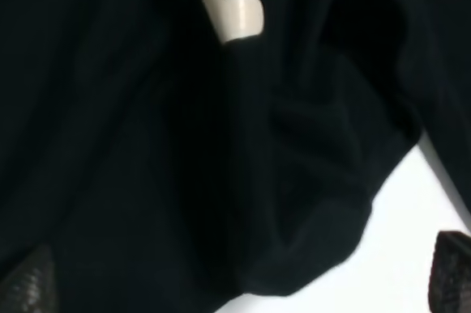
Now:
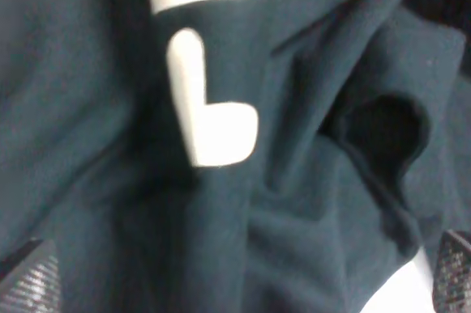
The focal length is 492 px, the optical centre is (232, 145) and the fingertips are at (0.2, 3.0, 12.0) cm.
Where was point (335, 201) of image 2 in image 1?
[341, 91]
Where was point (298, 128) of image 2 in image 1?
[304, 35]
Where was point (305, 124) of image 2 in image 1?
[309, 31]
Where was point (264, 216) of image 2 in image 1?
[284, 102]
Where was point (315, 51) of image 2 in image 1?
out of view
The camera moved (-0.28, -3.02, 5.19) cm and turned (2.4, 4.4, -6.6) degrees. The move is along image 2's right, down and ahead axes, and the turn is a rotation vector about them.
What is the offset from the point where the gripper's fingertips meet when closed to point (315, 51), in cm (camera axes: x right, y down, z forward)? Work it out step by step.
In image 1: out of view, so can't triangulate
Depth by eye ≈ 18.5 cm
Right of the camera = (x - centre x) * depth / focal length = (315 - 232) * 18.5 / 492 = 3.1 cm
Down from the camera = (y - centre y) * depth / focal length = (51 - 145) * 18.5 / 492 = -3.5 cm
Offset = (right, down, depth) - fingertips = (3.1, -3.5, 18.5) - (0.2, 3.0, 12.0) = (2.9, -6.5, 6.5) cm
Between the fingers? no
